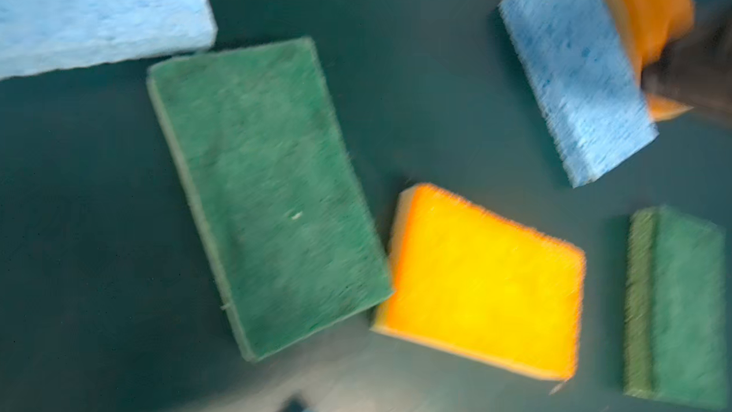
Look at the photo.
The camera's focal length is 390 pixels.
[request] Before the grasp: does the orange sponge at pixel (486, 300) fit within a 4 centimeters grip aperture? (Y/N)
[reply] N
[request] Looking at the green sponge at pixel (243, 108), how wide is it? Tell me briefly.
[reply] I'd say 6.8 centimeters.
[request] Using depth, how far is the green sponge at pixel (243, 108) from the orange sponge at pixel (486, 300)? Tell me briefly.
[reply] It's about 14.2 centimeters.
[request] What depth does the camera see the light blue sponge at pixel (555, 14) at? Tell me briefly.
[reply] It's about 23.8 centimeters away.
